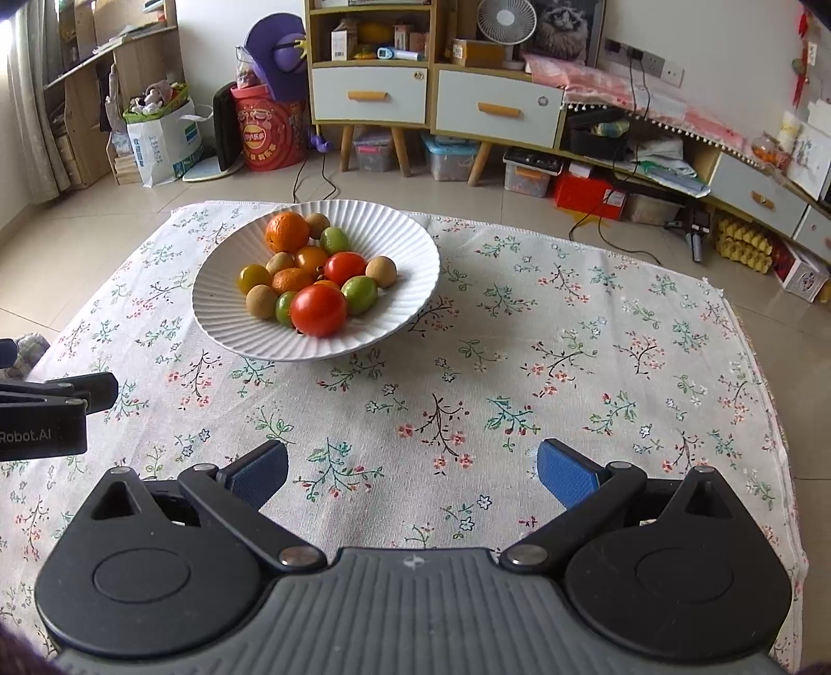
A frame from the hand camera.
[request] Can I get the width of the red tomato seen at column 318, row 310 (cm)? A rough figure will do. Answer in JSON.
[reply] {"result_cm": 4}
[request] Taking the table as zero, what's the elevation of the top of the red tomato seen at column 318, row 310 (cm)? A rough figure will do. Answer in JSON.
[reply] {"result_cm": 6}
